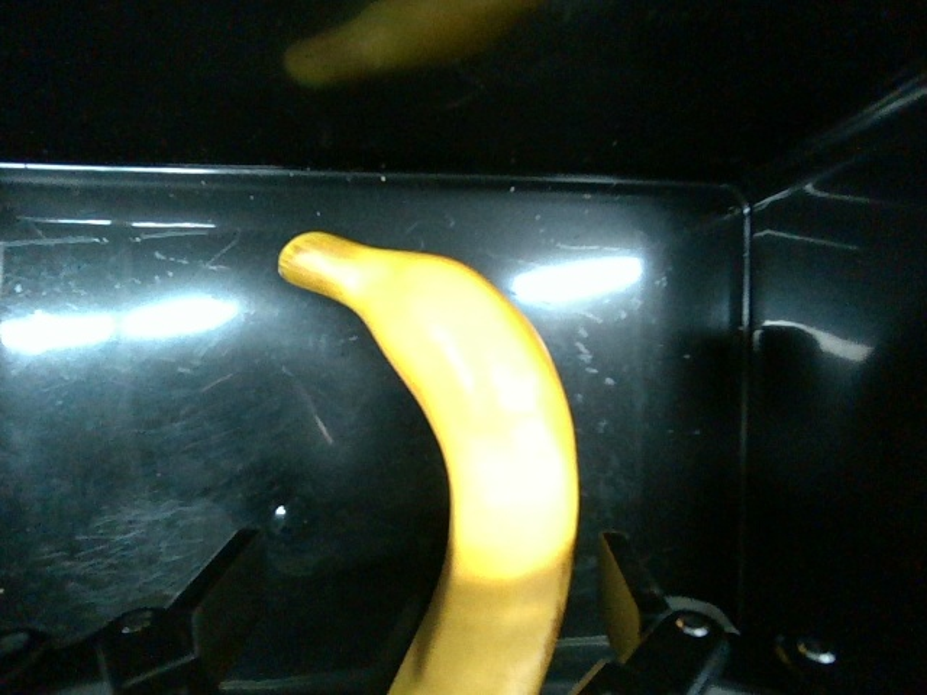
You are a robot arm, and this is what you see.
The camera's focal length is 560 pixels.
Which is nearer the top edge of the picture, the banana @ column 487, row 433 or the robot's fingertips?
the banana @ column 487, row 433
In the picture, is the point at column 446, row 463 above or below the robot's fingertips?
above
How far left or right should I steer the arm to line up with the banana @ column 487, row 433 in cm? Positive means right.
+1.5
